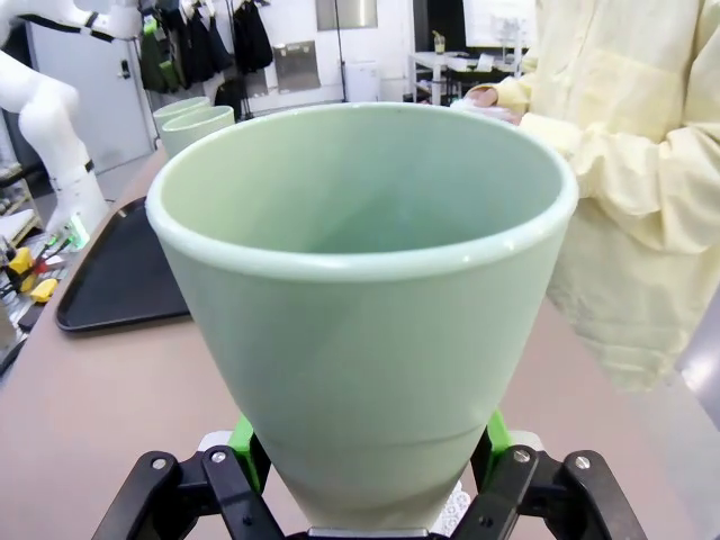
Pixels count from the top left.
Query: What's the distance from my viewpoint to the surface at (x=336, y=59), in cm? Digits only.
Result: 369.3
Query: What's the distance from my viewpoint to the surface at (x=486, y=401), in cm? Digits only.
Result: 8.3
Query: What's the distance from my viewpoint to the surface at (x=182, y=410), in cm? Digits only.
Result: 30.2
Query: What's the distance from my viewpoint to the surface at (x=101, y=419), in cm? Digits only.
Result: 29.3
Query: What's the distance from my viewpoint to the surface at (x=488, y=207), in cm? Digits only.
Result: 10.3
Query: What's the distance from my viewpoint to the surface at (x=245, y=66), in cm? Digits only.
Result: 345.0
